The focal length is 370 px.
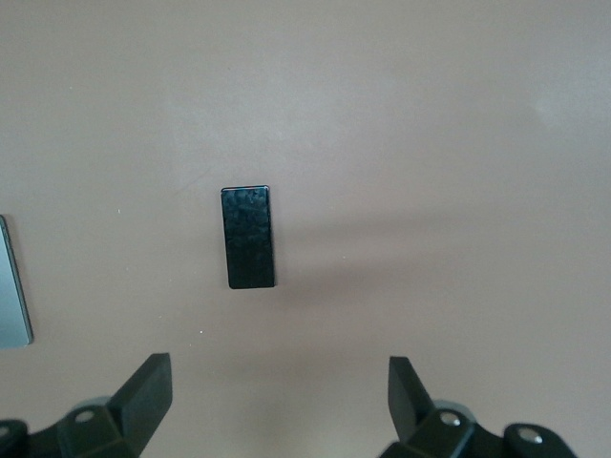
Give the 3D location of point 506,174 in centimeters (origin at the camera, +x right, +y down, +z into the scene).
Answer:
(30.5, -8.7, 56.4)

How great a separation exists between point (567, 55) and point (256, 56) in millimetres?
456

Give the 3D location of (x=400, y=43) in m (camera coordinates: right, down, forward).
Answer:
(0.134, -0.271, 0.530)

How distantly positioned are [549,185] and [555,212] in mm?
44

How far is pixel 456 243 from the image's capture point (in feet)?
1.903

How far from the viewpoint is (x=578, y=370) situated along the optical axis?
0.620 metres

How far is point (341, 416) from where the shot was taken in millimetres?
623

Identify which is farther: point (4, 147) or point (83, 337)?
point (83, 337)

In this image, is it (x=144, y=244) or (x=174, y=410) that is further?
(x=174, y=410)

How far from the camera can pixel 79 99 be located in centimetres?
53.2

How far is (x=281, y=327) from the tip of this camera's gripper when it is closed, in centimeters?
44.4

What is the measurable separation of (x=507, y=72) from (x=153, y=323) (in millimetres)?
666

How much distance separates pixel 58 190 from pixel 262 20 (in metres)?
0.393

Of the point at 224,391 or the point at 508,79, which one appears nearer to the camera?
the point at 508,79

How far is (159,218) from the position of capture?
0.563 meters

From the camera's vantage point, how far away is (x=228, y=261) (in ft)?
1.872

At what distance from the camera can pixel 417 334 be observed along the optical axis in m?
0.603

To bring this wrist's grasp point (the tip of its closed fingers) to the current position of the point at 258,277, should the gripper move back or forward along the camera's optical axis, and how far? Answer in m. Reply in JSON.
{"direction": "forward", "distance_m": 0.410}

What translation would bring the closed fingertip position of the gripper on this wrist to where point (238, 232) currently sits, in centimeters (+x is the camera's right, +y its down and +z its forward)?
(-9.5, -5.7, 40.0)

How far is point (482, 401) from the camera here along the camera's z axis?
0.625 meters

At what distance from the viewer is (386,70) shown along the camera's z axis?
0.536 m

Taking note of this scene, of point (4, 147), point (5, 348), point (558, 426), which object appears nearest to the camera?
point (4, 147)

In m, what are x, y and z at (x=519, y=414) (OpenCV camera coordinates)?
(0.365, 0.318, 0.631)

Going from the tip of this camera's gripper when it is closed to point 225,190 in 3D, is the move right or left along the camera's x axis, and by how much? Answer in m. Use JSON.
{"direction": "left", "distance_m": 0.112}

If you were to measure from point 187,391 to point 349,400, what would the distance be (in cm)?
27.1

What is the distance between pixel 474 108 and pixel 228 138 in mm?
368

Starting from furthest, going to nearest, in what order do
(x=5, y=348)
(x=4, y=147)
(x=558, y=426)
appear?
(x=558, y=426), (x=5, y=348), (x=4, y=147)
